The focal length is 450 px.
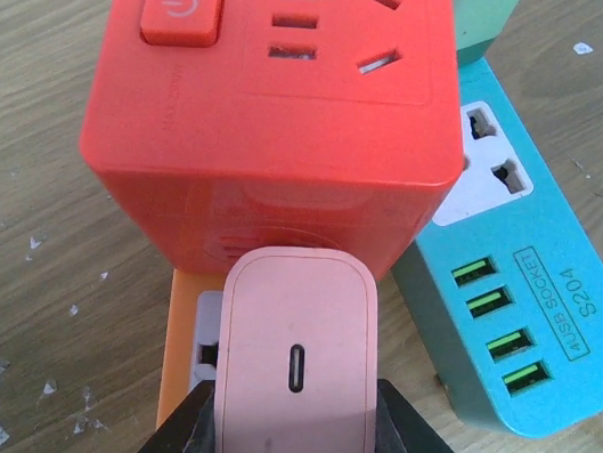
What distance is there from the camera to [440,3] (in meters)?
0.07

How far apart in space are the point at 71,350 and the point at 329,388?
0.344 feet

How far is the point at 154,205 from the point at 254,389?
0.115ft

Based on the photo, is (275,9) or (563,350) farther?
(563,350)

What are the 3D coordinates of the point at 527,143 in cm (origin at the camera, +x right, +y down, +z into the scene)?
(6.6, -2.4, 13.2)

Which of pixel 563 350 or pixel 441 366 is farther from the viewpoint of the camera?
pixel 441 366

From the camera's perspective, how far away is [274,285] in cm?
7.7

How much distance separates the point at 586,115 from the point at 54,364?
0.21 metres

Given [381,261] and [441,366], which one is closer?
[381,261]

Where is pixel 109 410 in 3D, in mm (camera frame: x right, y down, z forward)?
(-60, 58, 136)

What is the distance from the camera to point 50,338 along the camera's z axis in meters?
0.14

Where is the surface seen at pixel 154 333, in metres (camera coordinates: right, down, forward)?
(-0.048, 0.035, 0.143)

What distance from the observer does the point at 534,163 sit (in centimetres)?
13.0

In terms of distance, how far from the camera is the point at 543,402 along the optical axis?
111 millimetres

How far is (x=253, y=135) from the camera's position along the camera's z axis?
0.211ft

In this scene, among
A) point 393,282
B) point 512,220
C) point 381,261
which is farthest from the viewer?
point 393,282

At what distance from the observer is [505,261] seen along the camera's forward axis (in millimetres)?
122

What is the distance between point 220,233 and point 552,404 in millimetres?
94

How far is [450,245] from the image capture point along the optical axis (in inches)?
4.83

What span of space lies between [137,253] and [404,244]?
100 millimetres

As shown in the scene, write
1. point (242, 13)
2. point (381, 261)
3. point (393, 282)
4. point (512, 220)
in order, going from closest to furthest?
1. point (242, 13)
2. point (381, 261)
3. point (512, 220)
4. point (393, 282)

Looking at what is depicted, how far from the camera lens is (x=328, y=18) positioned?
0.07 meters

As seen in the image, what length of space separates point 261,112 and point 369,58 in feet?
0.06
